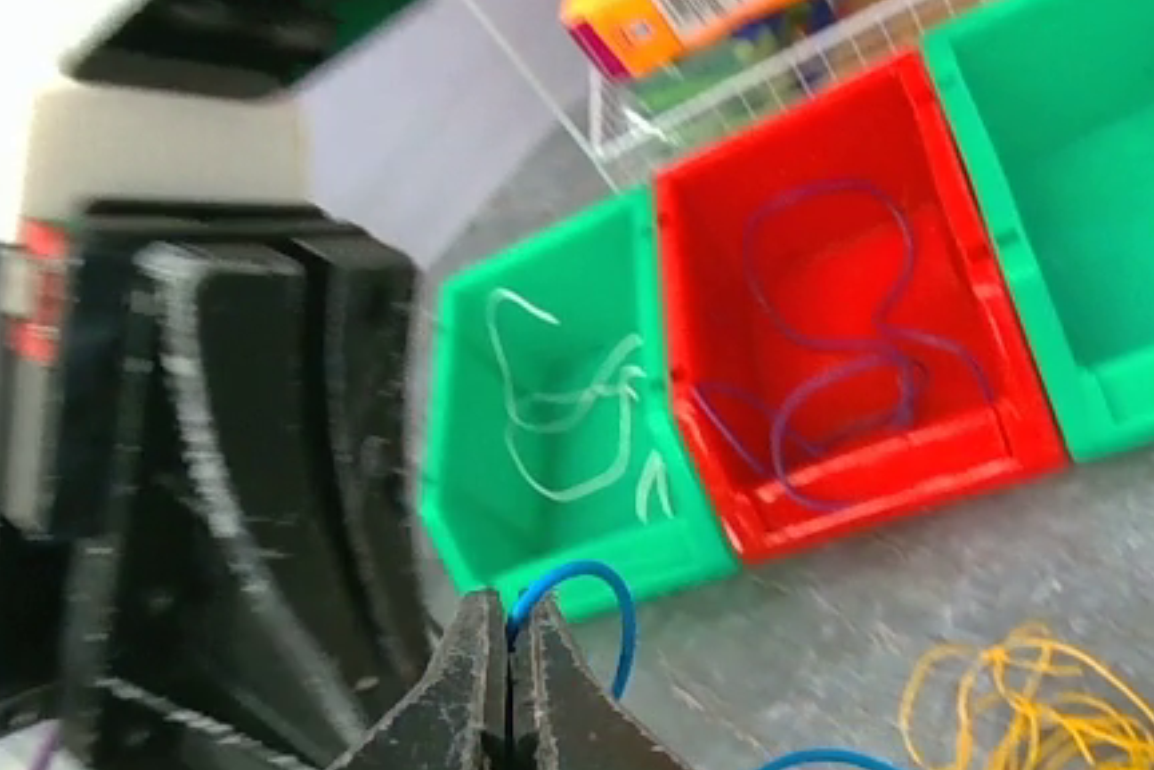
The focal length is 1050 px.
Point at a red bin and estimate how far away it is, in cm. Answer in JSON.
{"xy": [858, 389], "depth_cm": 43.6}
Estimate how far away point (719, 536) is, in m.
0.40
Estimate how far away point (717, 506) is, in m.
0.39
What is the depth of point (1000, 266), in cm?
33.8
